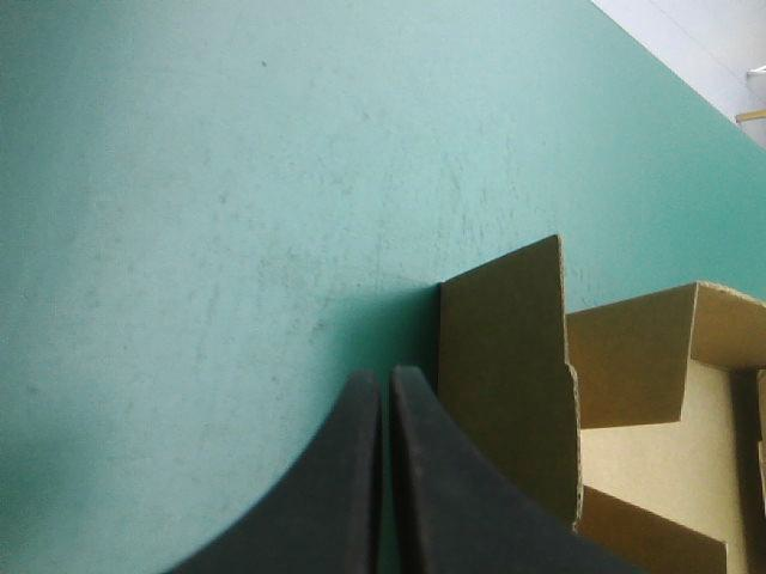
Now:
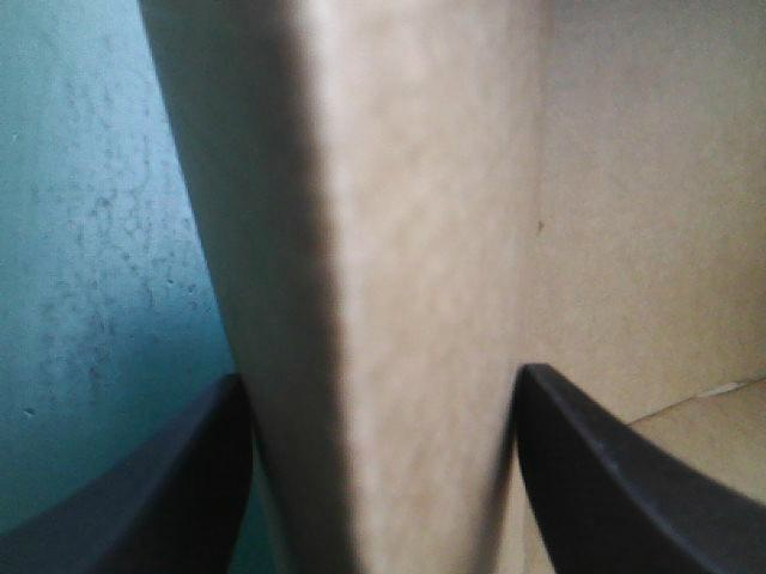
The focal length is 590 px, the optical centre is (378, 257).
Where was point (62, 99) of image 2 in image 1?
[459, 231]
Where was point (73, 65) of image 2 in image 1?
[467, 207]
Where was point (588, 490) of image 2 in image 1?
on the gripper
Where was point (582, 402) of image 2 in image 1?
on the gripper
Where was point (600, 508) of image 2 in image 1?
on the gripper
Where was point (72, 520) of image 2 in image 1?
on the gripper
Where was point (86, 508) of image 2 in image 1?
on the gripper
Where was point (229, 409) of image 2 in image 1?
on the gripper
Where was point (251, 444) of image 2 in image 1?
on the gripper
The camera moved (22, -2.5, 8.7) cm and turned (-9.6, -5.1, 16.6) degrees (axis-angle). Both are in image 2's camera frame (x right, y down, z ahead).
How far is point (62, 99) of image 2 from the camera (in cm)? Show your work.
Match in image 1: (459, 231)
Lens distortion: small
Without the rotation = (459, 231) rotated by (9.6, 5.1, -16.6) degrees = (489, 99)
Disparity in x = 489 - 62 = 427 px
Pixels from centre = 489 - 378 = 111 px
Depth = (focal length * move right - pixels from centre * move ahead) / disparity = (590 * 22 - 111 * 8.7) / 427 = (12980 - 965.7) / 427 = 12014.3 / 427 = 28.1 cm
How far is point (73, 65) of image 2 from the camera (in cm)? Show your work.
Match in image 1: (467, 207)
Lens distortion: small
Without the rotation = (467, 207) rotated by (9.6, 5.1, -16.6) degrees = (491, 72)
Disparity in x = 491 - 73 = 418 px
Pixels from centre = 491 - 378 = 113 px
Depth = (focal length * move right - pixels from centre * move ahead) / disparity = (590 * 22 - 113 * 8.7) / 418 = (12980 - 983.1) / 418 = 11996.9 / 418 = 28.7 cm
